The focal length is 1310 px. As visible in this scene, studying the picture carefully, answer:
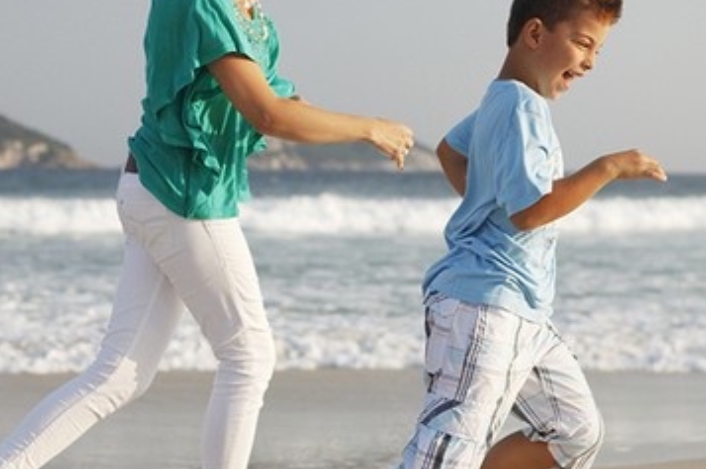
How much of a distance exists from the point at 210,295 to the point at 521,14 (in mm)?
1011

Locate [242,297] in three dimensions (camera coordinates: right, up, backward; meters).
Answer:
(-0.28, -0.16, -3.27)

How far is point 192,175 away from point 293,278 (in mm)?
9750

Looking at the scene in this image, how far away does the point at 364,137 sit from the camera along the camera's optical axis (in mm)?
2936

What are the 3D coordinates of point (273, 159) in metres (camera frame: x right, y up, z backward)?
(-4.17, 3.96, -69.09)

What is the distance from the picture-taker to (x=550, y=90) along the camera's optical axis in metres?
2.95

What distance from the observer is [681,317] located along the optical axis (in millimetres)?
9952

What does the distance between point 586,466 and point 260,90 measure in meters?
1.13

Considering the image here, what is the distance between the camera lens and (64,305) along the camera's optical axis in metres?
10.1

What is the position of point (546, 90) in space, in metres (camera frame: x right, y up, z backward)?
(0.43, 0.32, -2.95)

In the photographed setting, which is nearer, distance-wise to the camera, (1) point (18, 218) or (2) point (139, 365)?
(2) point (139, 365)

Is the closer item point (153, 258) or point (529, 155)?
point (529, 155)

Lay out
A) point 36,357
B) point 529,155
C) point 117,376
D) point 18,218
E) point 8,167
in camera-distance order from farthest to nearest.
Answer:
point 8,167 > point 18,218 > point 36,357 > point 117,376 > point 529,155

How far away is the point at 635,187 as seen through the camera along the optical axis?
4276cm

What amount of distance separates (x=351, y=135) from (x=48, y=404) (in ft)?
3.41

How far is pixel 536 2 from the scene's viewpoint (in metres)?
2.93

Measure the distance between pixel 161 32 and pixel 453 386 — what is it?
3.55 feet

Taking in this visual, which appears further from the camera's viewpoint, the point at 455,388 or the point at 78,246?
the point at 78,246

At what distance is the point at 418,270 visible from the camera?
13.9 metres

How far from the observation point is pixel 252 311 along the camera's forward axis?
3.31 meters

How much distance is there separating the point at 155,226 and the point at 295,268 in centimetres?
1097

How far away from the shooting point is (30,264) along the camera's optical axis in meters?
13.9

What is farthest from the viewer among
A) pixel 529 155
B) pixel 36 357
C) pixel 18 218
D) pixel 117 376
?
pixel 18 218
